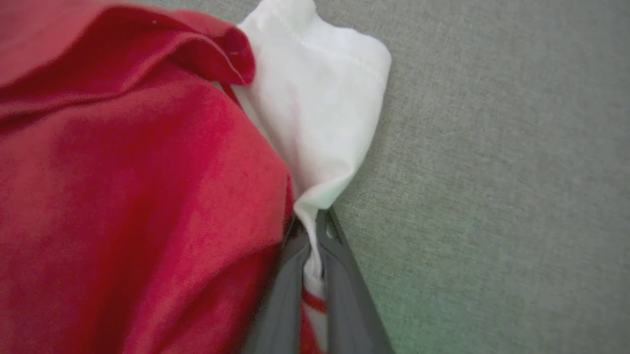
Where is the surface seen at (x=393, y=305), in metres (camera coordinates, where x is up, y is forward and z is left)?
(-0.052, 0.097, -0.033)

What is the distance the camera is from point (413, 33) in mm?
122

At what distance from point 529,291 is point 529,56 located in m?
0.12

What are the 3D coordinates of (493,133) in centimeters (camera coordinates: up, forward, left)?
(2.0, 11.3, -8.6)

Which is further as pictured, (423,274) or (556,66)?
(556,66)

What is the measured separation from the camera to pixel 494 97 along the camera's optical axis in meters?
0.12

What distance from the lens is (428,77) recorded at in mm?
117

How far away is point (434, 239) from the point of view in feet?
0.33

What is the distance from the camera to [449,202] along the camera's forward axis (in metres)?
0.10

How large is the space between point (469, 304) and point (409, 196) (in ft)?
0.17

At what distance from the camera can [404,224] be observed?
0.336ft

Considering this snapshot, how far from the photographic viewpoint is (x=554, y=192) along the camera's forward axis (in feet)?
0.36

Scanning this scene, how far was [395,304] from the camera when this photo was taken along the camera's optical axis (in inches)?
3.83

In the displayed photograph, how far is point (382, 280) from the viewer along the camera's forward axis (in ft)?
0.32

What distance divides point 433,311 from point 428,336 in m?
0.01

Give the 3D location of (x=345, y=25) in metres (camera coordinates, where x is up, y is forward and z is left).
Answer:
(0.075, 0.119, -0.017)

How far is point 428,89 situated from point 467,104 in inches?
0.81

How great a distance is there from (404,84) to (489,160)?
0.173ft

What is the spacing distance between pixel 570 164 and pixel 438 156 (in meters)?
0.07

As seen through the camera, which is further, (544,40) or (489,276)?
(544,40)

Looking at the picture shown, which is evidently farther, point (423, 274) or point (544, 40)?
point (544, 40)
